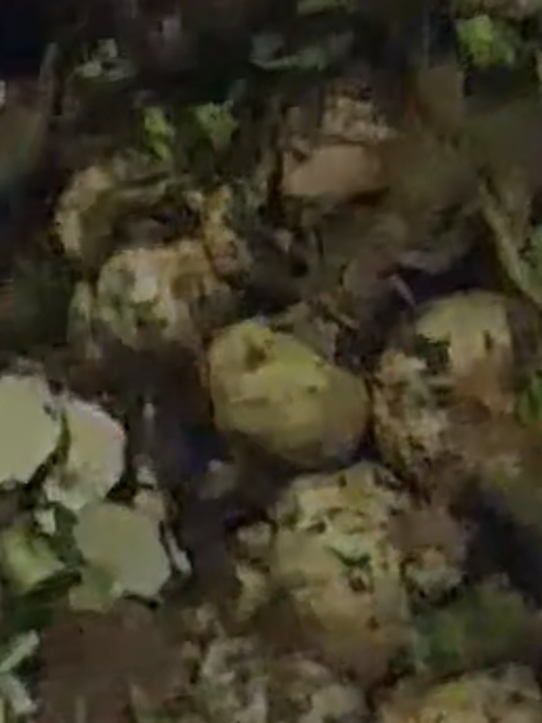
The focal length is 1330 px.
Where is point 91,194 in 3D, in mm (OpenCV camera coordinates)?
(-58, -54, 423)

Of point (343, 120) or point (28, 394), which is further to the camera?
point (28, 394)

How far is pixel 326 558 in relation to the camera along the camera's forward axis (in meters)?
0.363

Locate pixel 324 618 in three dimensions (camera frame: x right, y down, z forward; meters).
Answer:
(0.014, 0.070, 0.362)

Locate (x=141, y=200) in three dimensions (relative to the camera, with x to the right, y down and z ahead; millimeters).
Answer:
(-41, -51, 416)

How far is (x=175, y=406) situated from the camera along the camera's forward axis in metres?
0.467

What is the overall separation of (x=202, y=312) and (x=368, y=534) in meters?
0.082

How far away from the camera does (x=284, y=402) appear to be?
0.357 m

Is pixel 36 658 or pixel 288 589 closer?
pixel 288 589

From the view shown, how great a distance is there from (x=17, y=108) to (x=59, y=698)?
0.200 m

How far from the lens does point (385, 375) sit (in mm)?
359

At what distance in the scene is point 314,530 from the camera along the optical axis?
0.365 m

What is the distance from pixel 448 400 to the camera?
0.355m

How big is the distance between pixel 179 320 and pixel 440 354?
81 mm

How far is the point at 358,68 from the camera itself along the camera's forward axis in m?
0.357

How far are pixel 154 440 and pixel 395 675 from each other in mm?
131

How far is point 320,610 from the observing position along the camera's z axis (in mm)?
361

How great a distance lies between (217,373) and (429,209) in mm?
73

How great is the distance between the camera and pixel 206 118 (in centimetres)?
40.4
